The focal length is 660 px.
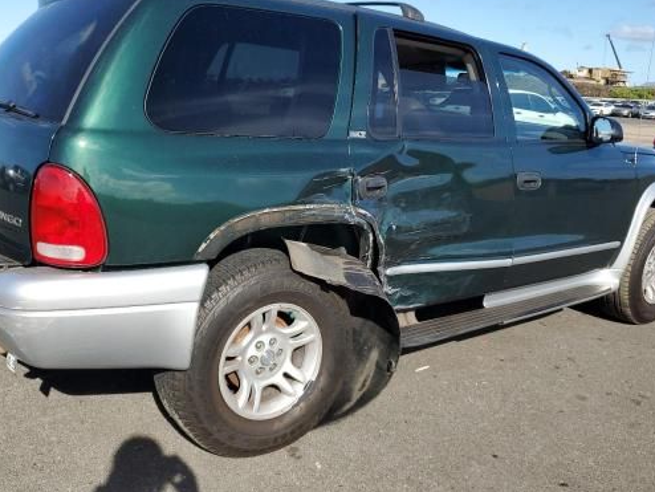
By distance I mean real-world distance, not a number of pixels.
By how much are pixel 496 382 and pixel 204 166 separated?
2125mm

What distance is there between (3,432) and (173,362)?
99 centimetres

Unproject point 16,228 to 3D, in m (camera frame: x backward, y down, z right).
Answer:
(-2.44, -0.06, -1.16)

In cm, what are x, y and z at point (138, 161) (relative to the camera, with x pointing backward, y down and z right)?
(-237, -31, -68)

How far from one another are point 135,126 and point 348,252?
46.6 inches

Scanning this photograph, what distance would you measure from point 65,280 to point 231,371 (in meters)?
0.82

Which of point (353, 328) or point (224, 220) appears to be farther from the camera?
point (353, 328)

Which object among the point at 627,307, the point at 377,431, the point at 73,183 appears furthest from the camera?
the point at 627,307

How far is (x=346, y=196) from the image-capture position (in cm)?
291

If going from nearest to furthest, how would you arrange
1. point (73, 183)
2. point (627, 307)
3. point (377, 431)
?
point (73, 183) → point (377, 431) → point (627, 307)

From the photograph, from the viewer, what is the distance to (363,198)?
9.74 feet

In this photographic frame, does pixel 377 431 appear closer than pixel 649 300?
Yes

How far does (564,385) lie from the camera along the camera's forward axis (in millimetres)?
3737

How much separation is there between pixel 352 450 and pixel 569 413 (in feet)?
3.99

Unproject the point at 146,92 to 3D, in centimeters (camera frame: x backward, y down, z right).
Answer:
(-245, -58, -68)

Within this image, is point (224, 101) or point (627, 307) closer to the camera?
point (224, 101)

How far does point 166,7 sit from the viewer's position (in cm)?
253

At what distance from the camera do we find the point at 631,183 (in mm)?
4448

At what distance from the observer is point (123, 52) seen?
2.43 m

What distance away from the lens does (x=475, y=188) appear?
3.43 meters

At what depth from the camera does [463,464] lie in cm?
289

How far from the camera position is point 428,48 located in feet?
11.4

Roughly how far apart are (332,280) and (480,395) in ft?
4.32
